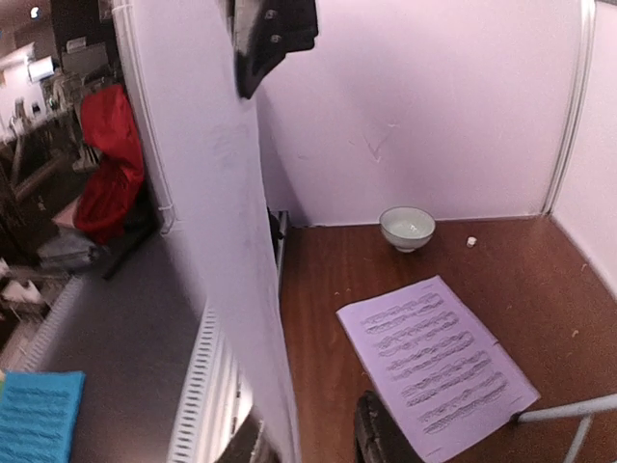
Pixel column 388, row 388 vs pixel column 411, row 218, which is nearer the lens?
pixel column 388, row 388
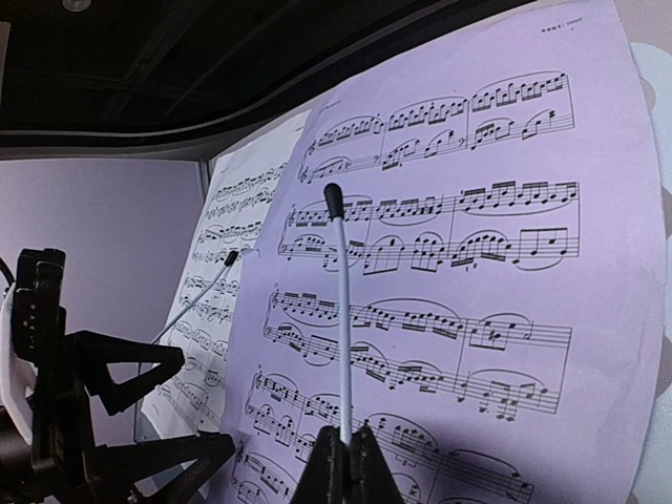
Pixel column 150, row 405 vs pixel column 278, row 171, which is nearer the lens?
pixel column 278, row 171
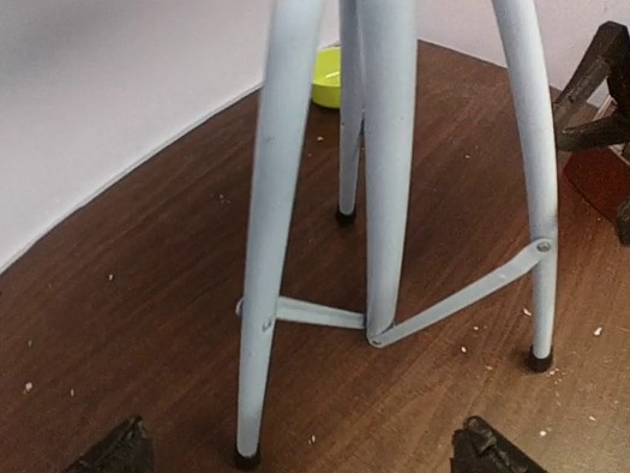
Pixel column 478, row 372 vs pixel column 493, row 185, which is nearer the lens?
pixel column 478, row 372
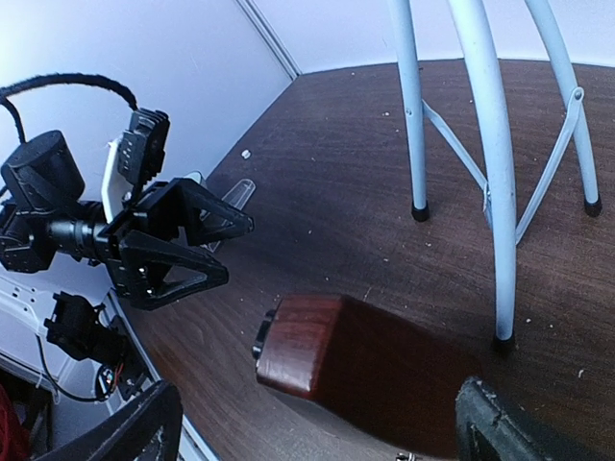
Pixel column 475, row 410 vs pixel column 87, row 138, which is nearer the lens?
pixel column 475, row 410
